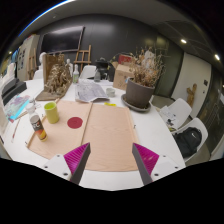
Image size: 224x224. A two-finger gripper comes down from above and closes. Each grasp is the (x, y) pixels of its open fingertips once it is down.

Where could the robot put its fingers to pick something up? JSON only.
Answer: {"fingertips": [[44, 112], [57, 107]]}

